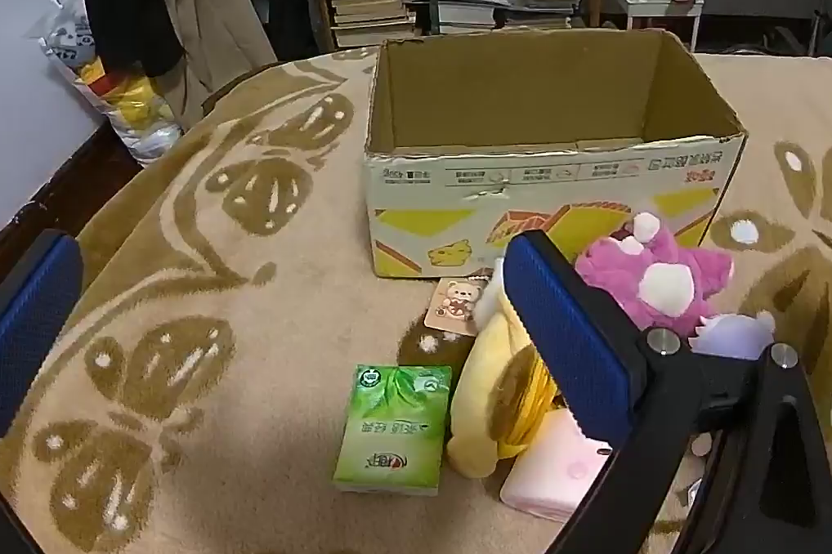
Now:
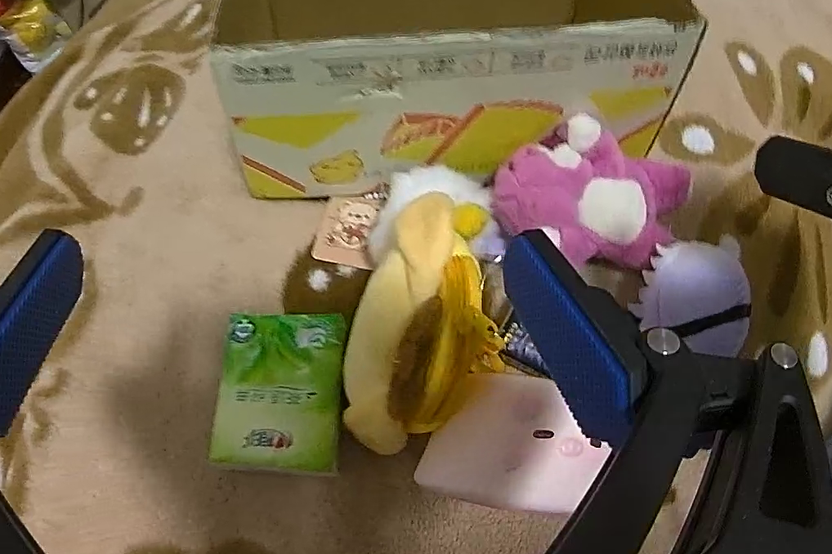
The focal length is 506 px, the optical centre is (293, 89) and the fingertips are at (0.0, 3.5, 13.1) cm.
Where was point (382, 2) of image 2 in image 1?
[485, 117]
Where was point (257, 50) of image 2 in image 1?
[404, 158]
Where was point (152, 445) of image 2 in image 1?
[275, 472]
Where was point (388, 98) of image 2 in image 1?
[498, 199]
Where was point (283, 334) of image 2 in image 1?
[402, 380]
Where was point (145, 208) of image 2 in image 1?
[278, 281]
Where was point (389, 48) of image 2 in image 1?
[503, 160]
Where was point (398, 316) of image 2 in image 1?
[501, 360]
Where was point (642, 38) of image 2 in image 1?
[694, 150]
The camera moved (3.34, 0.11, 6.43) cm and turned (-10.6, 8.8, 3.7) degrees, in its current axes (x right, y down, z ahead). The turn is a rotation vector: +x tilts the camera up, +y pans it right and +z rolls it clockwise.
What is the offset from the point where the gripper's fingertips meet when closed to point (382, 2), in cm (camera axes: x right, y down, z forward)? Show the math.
In image 1: (485, 117)
Lens distortion: too large to triangulate
Depth ~ 35.0 cm
Right of the camera = (x - centre x) * depth / focal length = (382 - 293) * 35.0 / 506 = 6.2 cm
Down from the camera = (y - centre y) * depth / focal length = (2 - 89) * 35.0 / 506 = -6.0 cm
From the fingertips = (right, down, depth) - fingertips = (6.2, -6.0, 35.0) - (0.0, 3.5, 13.1) = (6.2, -9.5, 21.9) cm
Would the fingertips close on that exact spot? no
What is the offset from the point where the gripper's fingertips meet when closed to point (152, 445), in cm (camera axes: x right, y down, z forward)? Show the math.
In image 1: (275, 472)
Lens distortion: too large to triangulate
Depth ~ 19.0 cm
Right of the camera ~ -6.8 cm
Down from the camera ~ 17.0 cm
From the fingertips = (right, down, depth) - fingertips = (-6.8, 17.0, 19.0) - (0.0, 3.5, 13.1) = (-6.8, 13.5, 5.9) cm
Would the fingertips close on that exact spot? no
